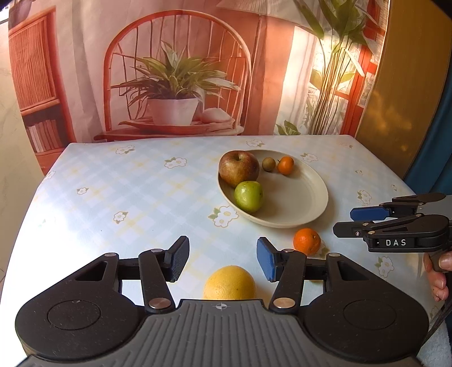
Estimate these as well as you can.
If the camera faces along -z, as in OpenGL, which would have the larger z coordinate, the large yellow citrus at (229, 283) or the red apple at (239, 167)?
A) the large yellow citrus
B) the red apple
A)
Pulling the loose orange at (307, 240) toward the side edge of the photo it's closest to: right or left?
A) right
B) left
A)
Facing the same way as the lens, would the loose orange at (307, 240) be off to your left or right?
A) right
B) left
A)
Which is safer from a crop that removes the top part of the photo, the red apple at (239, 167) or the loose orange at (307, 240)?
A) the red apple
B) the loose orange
B)
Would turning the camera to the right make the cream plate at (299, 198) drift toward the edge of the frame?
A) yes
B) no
B)
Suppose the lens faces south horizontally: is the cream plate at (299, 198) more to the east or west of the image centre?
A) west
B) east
A)
